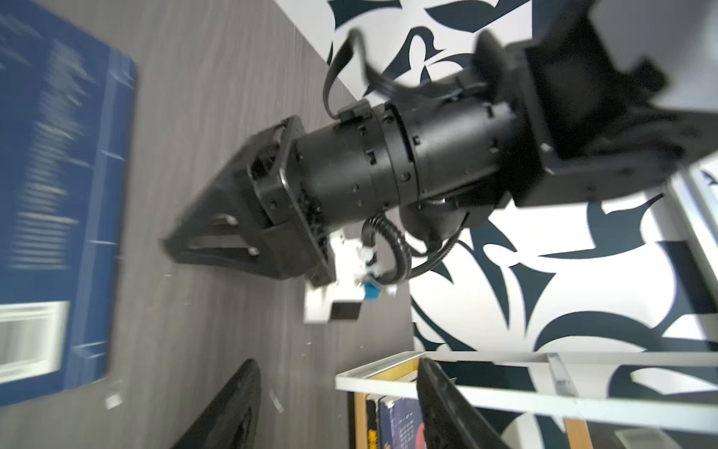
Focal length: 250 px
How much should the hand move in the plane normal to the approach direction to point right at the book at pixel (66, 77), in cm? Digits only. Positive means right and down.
[-15.0, -9.5]

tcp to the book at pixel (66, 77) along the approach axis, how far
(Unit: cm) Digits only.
9.9

